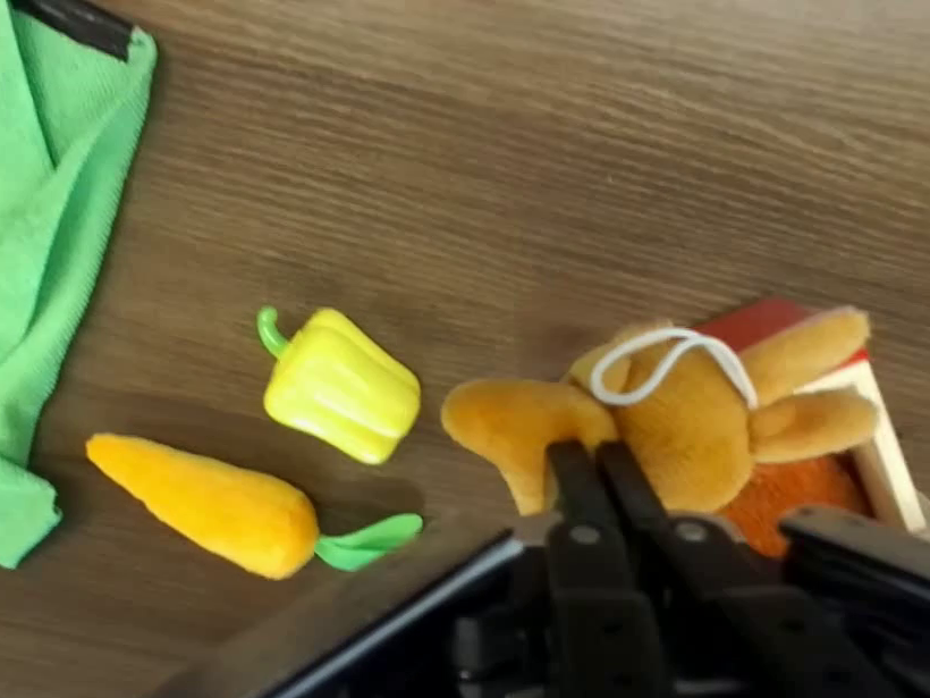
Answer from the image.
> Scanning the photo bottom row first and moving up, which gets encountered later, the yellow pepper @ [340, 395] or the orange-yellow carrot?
the yellow pepper
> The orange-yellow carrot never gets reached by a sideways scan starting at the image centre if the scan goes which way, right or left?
right
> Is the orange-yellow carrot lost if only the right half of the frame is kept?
yes
